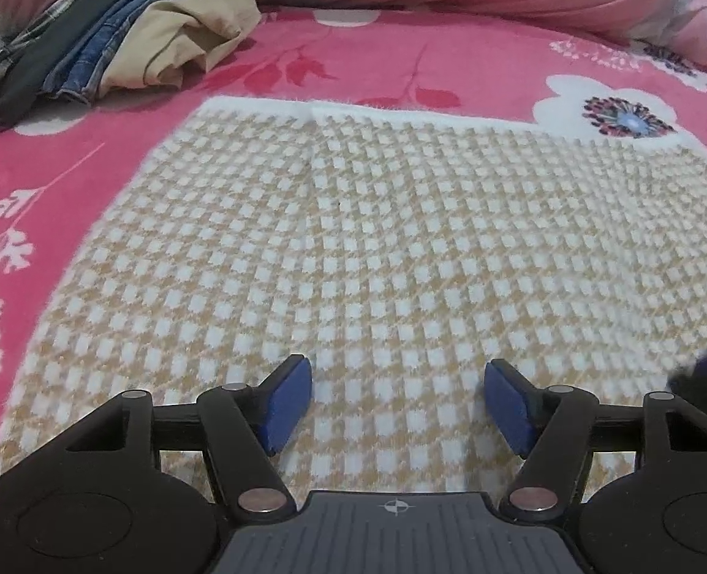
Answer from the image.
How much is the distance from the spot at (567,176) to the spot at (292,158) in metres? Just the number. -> 0.164
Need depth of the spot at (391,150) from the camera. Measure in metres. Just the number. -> 0.259
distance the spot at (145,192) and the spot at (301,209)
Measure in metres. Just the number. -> 0.087
